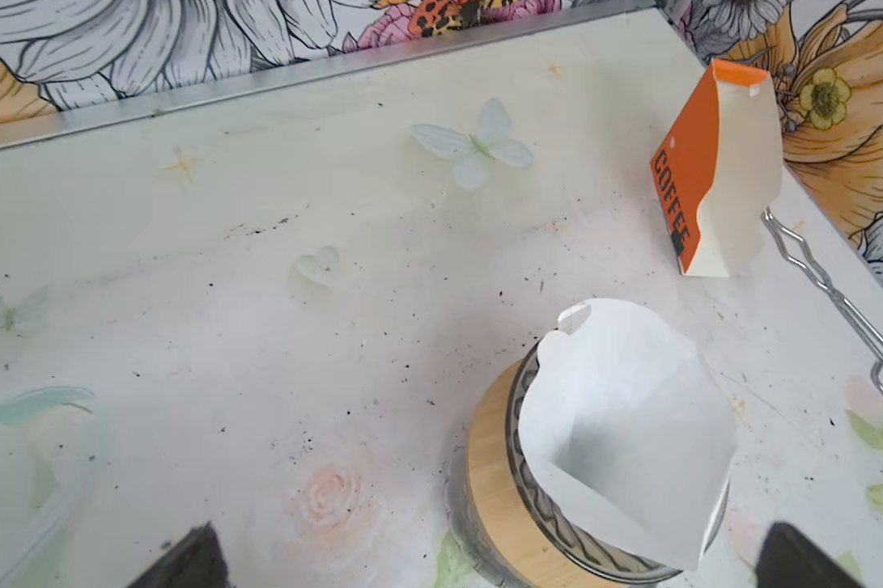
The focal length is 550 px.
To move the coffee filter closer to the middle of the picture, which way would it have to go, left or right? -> Left
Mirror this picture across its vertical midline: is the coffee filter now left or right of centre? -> Left
